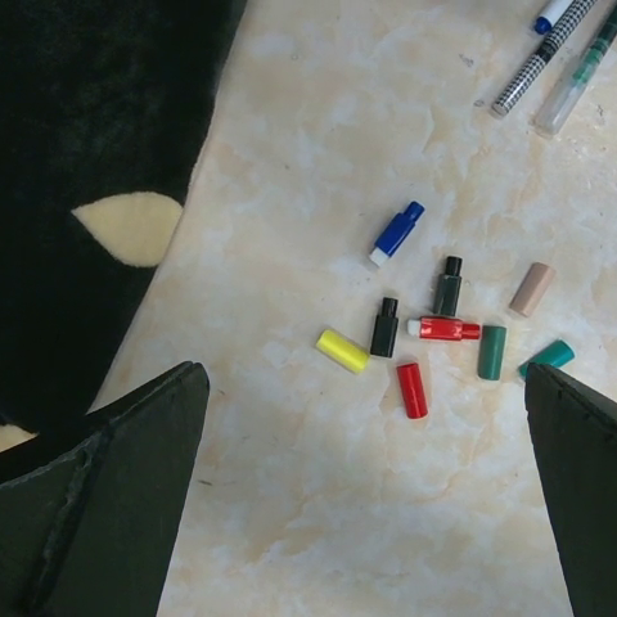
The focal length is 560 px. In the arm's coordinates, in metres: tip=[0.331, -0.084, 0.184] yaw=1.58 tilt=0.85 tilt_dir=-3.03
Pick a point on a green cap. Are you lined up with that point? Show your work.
Green cap: at (492, 337)
Where the gripper would land, going straight down: (398, 334)
Error right in the picture ≈ 0.053 m
Error up in the picture ≈ -0.001 m
Picture right, in the arm's axes = (cos(yaw), sin(yaw)) = (cos(1.58), sin(1.58)) = (-0.009, 1.000)
Picture up, in the arm's axes = (-sin(yaw), cos(yaw)) = (-1.000, -0.009)
Move = error right × picture right + error up × picture up = 0.053 × (-0.009, 1.000) + (-0.001) × (-1.000, -0.009) = (0.001, 0.053) m
Target = tip + move = (0.331, -0.084) + (0.001, 0.053) = (0.332, -0.031) m
Distance to move = √(0.001² + 0.053²) = 0.053 m
Lined up (within 0.02 m)? 0.053 ≥ 0.02, so no
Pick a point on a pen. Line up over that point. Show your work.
Pen: at (568, 90)
Where the gripper would land, going straight down: (398, 334)
Error right in the picture ≈ 0.093 m
Error up in the picture ≈ 0.136 m
Picture right, in the arm's axes = (cos(yaw), sin(yaw)) = (cos(1.58), sin(1.58)) = (-0.009, 1.000)
Picture up, in the arm's axes = (-sin(yaw), cos(yaw)) = (-1.000, -0.009)
Move = error right × picture right + error up × picture up = 0.093 × (-0.009, 1.000) + 0.136 × (-1.000, -0.009) = (-0.137, 0.092) m
Target = tip + move = (0.331, -0.084) + (-0.137, 0.092) = (0.194, 0.008) m
Distance to move = √((-0.137)² + 0.092²) = 0.165 m
Lined up to begin with (within 0.02 m)? 0.165 ≥ 0.02, so no
